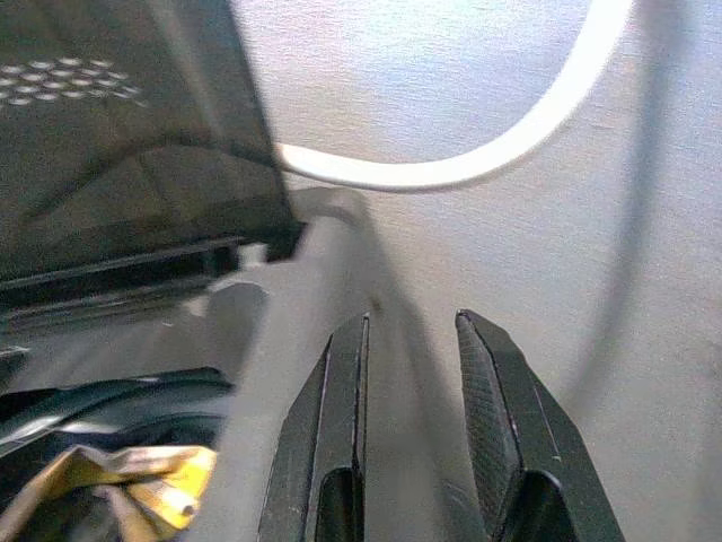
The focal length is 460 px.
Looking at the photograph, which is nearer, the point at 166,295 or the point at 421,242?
the point at 166,295

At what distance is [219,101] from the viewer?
0.951ft

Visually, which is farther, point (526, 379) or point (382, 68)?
point (382, 68)

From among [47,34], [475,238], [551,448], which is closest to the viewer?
[551,448]

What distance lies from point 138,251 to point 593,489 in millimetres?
367

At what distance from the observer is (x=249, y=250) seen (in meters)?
0.321

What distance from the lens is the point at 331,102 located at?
441mm

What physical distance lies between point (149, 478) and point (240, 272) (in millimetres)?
217

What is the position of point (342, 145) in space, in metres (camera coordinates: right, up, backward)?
(-0.019, 0.121, -0.461)

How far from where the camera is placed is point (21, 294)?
382 millimetres

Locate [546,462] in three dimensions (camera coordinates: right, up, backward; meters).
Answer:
(0.028, -0.029, -0.068)

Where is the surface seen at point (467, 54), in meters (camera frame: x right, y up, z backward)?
(0.096, 0.189, -0.408)

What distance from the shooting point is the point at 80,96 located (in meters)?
0.304

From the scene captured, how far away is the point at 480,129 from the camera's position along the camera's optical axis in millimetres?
439

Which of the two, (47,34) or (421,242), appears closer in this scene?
(47,34)

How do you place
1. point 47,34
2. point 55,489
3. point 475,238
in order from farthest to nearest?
point 475,238
point 55,489
point 47,34

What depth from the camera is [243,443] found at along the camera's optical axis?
0.562ft

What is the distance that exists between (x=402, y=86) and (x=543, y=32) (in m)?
0.128

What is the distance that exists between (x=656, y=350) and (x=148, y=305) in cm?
55.8

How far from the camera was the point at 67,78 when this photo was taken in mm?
298

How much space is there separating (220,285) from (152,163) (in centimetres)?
10.5

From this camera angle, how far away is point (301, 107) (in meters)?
0.446

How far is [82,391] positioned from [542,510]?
451 mm
